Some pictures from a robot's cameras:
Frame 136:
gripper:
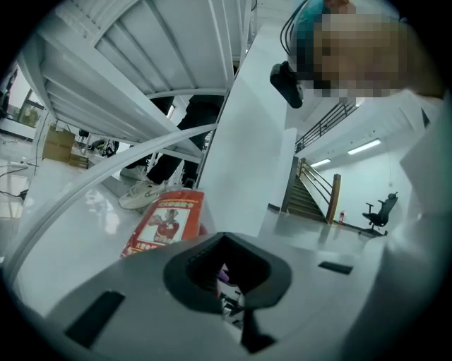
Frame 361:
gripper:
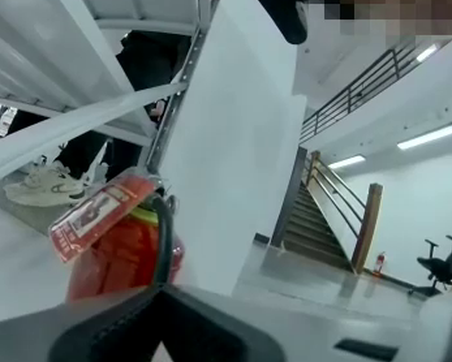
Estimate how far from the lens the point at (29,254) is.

Roughly 0.304 m.

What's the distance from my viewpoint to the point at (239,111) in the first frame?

Roughly 0.318 m.

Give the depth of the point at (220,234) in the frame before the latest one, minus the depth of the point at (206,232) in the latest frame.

-0.255 m.

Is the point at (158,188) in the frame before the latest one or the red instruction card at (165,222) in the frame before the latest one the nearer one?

The red instruction card at (165,222) in the frame before the latest one.

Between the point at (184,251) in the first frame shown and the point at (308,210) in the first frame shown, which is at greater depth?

The point at (308,210) in the first frame shown.

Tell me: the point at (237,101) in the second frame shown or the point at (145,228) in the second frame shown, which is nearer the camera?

The point at (145,228) in the second frame shown.

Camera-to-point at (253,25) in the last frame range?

Roughly 0.426 m.

